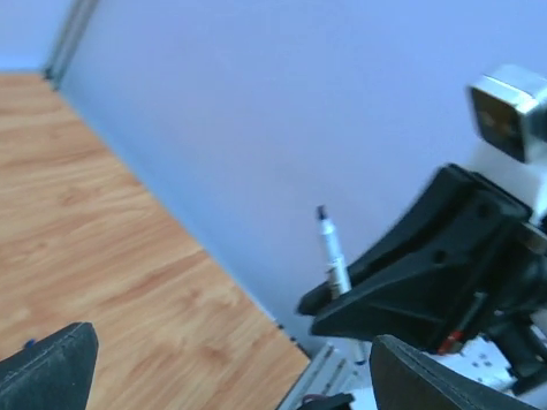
Please report the left/right offset of the marker from the gripper. [millimetres] Positive means right.
+57
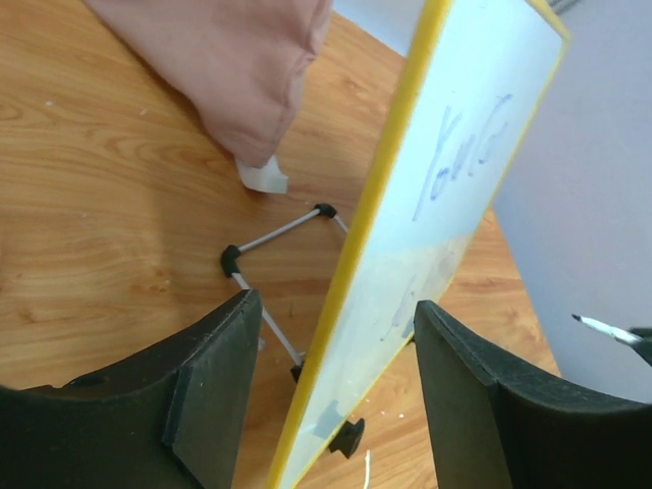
Please report the left/right offset of the whiteboard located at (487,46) from the gripper. [millimetres] Count right as positive.
+55
